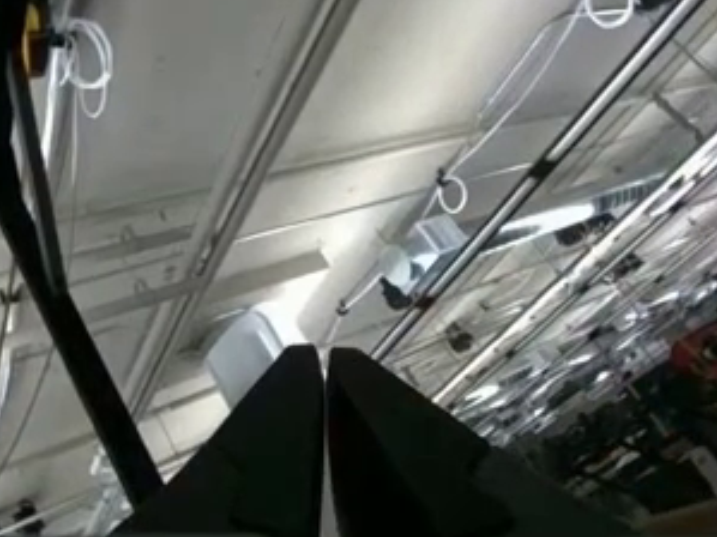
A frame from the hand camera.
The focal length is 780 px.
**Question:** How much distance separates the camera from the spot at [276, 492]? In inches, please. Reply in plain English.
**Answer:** The spot at [276, 492] has a depth from the camera of 2.6 inches.

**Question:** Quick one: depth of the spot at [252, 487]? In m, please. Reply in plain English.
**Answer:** The spot at [252, 487] is at a depth of 0.066 meters.

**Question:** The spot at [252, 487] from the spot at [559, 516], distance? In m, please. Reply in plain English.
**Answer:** The spot at [252, 487] and the spot at [559, 516] are 0.025 meters apart.

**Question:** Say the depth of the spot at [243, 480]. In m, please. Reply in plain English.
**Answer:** The spot at [243, 480] appears at a camera distance of 0.067 meters.

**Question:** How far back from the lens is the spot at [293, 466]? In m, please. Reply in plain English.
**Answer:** The spot at [293, 466] lies at roughly 0.070 meters from the camera.

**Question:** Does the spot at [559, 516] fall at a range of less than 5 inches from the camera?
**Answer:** Yes

